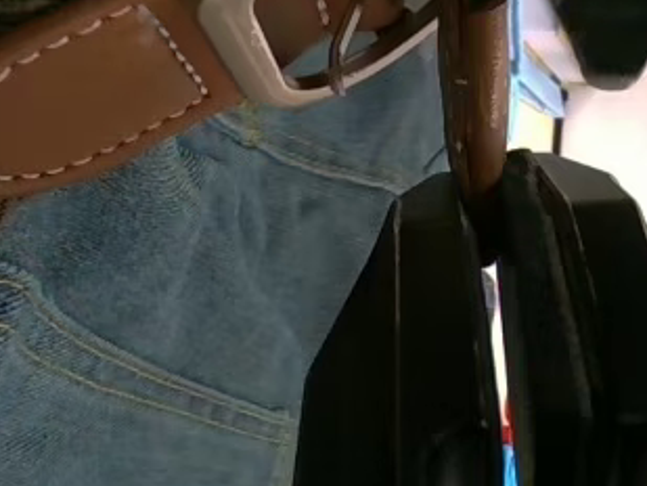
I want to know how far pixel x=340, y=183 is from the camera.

0.294 meters.

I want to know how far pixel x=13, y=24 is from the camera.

0.099 meters.

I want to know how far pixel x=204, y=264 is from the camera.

0.237 meters.

